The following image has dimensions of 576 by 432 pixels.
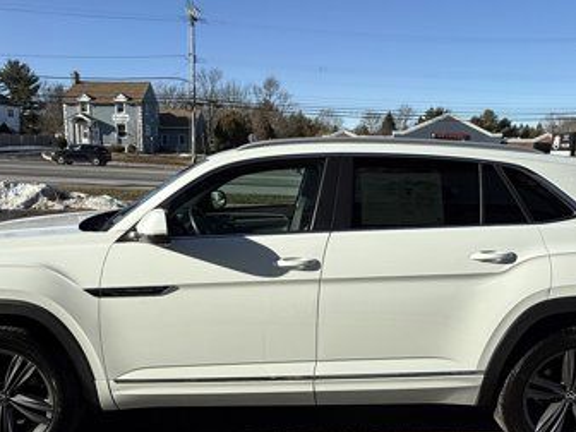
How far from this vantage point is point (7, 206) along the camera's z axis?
14503mm

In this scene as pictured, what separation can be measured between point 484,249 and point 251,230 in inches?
48.0

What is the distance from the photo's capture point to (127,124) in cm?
7114

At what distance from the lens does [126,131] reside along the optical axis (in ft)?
235

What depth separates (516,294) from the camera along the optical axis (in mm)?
2824

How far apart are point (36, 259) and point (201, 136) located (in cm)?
7549

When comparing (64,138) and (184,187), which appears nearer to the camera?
(184,187)

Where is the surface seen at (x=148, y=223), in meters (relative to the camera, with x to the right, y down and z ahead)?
(-0.67, 0.04, 2.70)

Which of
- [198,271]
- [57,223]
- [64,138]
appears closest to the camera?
[198,271]

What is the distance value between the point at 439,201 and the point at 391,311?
0.63 metres

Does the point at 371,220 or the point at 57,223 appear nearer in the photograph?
the point at 371,220

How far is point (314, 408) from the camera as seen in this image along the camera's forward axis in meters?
3.64

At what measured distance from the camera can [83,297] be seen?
9.13 ft

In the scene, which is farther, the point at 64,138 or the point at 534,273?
the point at 64,138

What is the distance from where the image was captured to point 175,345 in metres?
2.82

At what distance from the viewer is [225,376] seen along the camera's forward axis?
285cm

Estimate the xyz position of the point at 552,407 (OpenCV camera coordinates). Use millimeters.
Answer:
(1435, 1038, 2998)

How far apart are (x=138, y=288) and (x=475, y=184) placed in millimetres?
1829

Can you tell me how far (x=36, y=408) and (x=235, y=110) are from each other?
75553 mm

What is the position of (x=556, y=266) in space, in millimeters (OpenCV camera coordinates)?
(1360, 260, 2842)

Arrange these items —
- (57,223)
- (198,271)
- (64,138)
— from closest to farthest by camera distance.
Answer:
1. (198,271)
2. (57,223)
3. (64,138)

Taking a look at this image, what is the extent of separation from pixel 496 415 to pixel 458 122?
47594 mm

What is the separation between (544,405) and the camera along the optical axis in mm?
3030
